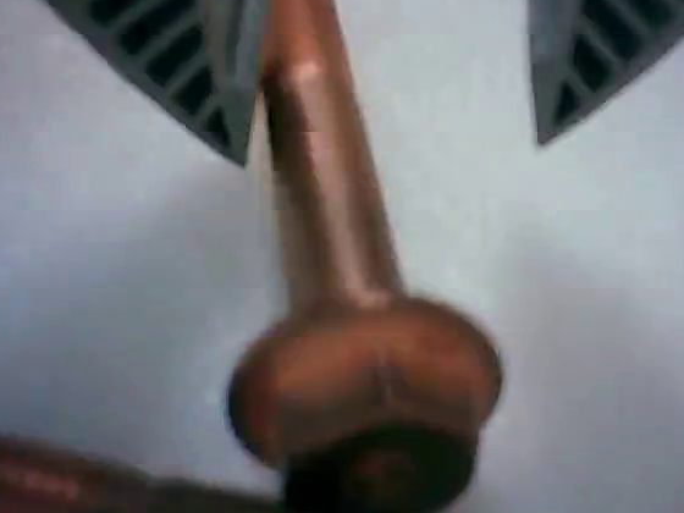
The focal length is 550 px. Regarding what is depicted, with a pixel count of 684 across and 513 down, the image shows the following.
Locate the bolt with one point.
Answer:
[331, 213]

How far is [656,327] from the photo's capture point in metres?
0.130

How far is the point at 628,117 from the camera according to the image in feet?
0.328

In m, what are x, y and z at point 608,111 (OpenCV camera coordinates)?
(0.048, -0.026, 0.100)

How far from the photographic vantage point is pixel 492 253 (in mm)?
128

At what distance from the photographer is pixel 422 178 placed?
120 mm

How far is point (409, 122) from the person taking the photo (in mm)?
112

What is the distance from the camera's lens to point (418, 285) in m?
0.142

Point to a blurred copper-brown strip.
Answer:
[75,487]

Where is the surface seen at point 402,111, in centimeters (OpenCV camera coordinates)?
(1.2, -2.9, 11.1)

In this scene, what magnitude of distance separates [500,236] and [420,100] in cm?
3.7

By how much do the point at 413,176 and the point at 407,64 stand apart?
0.083ft

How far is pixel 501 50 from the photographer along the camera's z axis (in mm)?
98

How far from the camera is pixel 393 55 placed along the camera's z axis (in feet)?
0.339
